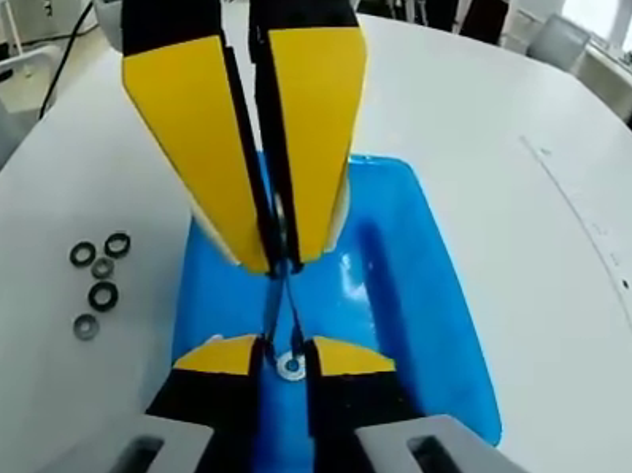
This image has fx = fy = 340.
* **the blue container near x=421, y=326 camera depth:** 17 centimeters.
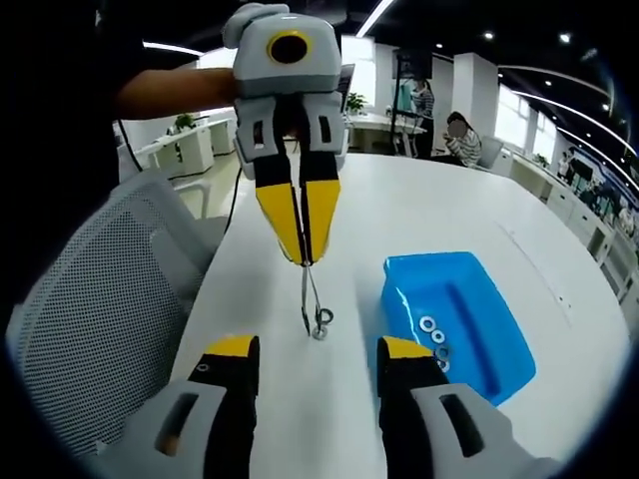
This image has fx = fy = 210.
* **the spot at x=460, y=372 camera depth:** 14 centimeters.
